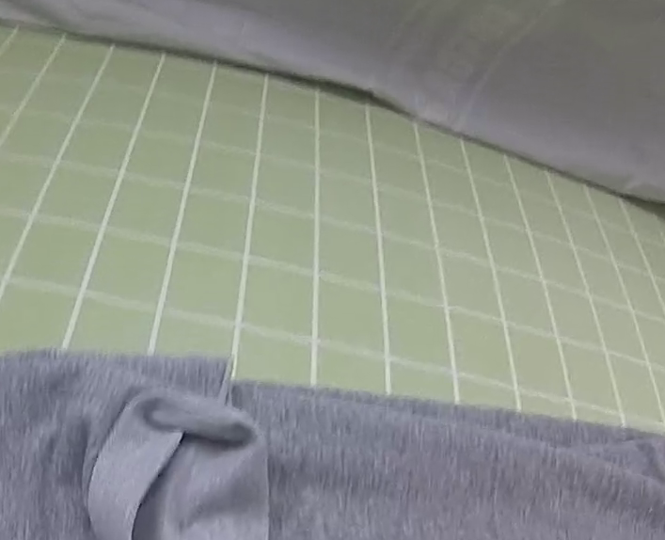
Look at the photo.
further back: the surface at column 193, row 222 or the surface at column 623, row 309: surface at column 623, row 309
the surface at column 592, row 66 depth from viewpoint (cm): 49
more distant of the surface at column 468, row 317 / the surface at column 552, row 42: surface at column 552, row 42
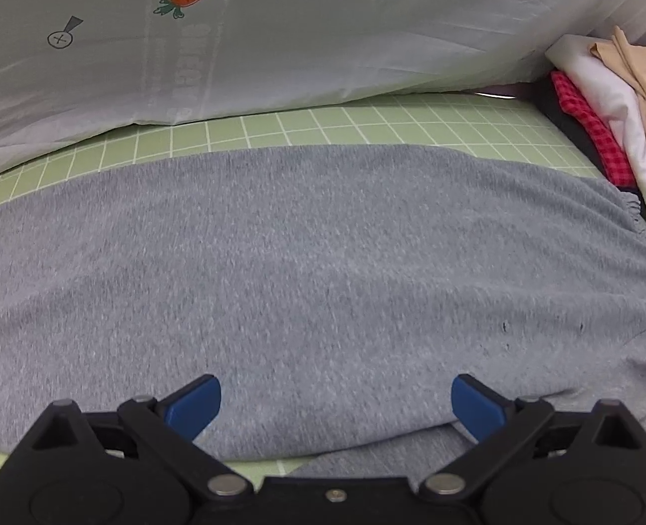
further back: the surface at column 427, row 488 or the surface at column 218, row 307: surface at column 218, row 307
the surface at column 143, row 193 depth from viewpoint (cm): 29
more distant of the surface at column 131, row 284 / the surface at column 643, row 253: surface at column 643, row 253
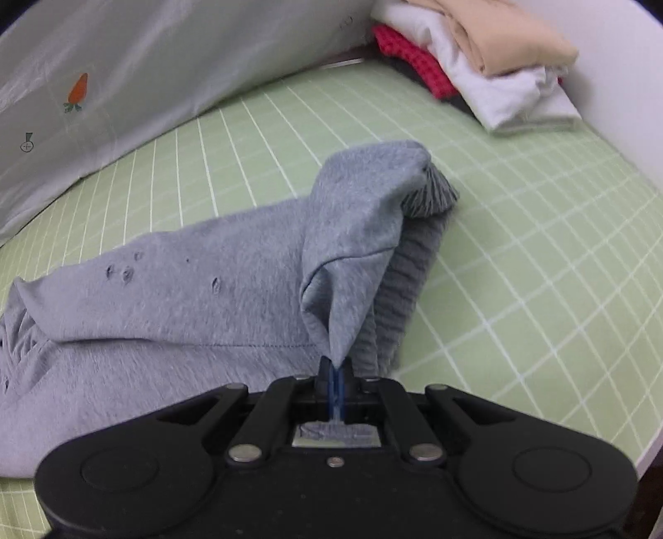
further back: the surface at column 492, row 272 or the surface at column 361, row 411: surface at column 492, row 272
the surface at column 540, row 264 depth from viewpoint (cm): 22
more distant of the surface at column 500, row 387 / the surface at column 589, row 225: surface at column 589, row 225
